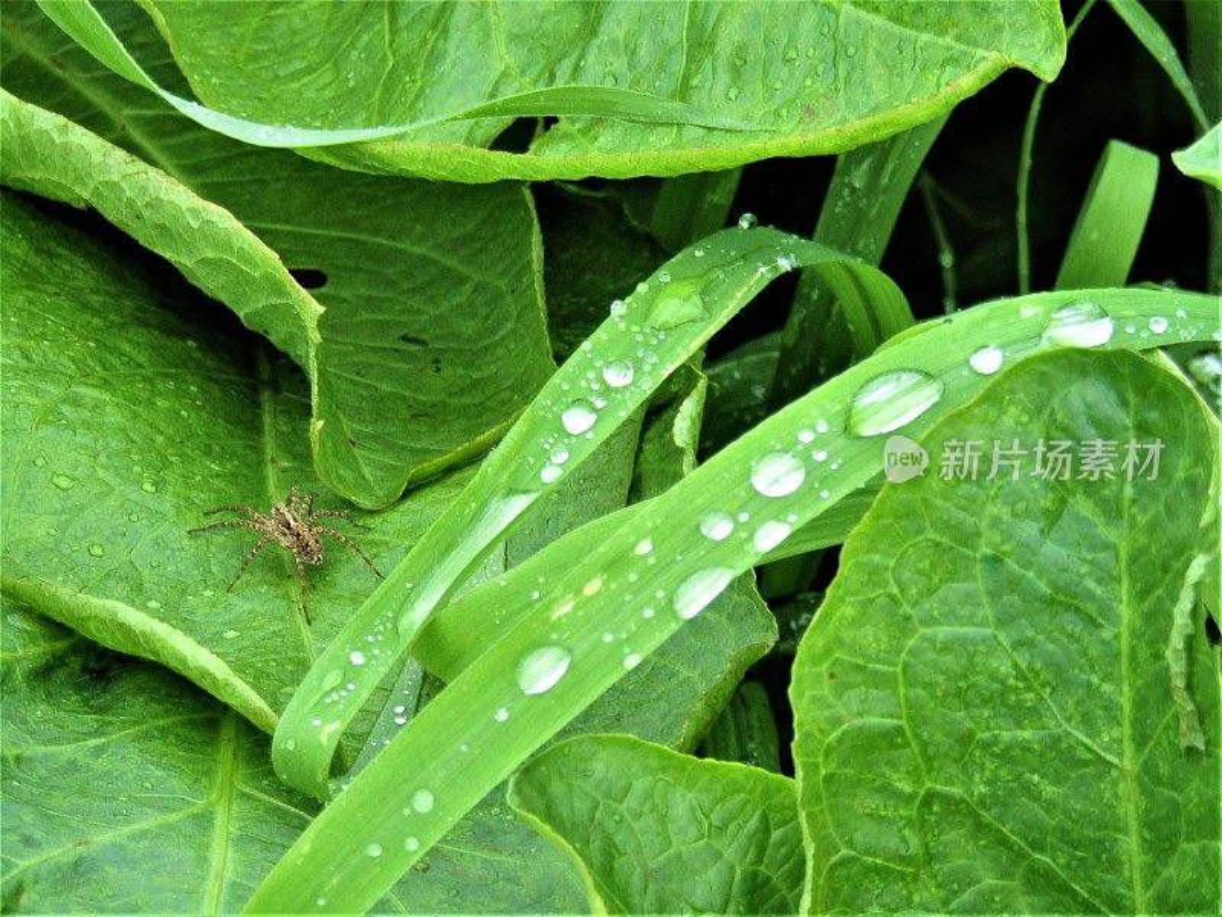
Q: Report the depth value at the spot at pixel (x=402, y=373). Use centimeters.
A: 21.1 centimetres
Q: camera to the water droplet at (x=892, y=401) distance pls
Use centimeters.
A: 17.4 centimetres
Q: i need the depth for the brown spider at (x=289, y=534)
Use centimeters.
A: 19.4 centimetres
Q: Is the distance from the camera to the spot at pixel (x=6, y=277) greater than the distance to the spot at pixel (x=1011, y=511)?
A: yes
